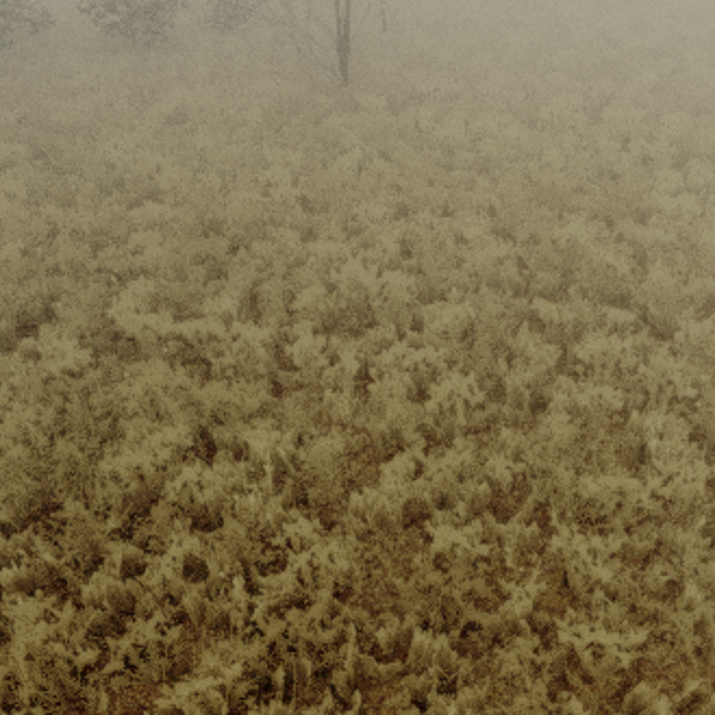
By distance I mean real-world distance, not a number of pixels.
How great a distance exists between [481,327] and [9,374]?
16.5 feet

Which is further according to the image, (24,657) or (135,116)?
(135,116)

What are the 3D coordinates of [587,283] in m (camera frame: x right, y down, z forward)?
(2.80, -0.89, 8.11)

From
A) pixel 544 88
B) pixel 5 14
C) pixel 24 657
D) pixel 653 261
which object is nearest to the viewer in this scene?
pixel 24 657

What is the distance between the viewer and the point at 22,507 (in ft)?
21.0

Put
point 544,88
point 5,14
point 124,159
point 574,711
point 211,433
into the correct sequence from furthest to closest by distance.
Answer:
1. point 5,14
2. point 544,88
3. point 124,159
4. point 211,433
5. point 574,711

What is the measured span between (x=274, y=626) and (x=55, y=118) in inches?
506

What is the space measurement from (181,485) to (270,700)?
7.25 feet

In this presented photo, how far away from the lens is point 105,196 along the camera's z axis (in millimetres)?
11982

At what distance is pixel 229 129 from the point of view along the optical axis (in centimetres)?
1338

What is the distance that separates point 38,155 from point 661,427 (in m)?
12.8

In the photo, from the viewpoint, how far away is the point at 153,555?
19.6 feet

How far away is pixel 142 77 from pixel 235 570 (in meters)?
14.0

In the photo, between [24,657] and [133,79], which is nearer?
[24,657]

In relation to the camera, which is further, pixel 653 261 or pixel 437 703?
pixel 653 261

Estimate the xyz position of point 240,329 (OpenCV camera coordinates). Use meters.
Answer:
(-1.18, -0.29, 7.49)

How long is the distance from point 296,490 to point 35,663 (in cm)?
225

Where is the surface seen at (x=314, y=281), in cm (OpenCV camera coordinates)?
(-48, -92, 856)

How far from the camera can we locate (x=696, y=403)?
6377 millimetres

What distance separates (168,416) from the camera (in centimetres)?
678

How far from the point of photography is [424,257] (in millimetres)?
8372

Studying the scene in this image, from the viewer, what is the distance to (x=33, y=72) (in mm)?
18269

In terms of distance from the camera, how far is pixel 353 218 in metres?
10.7
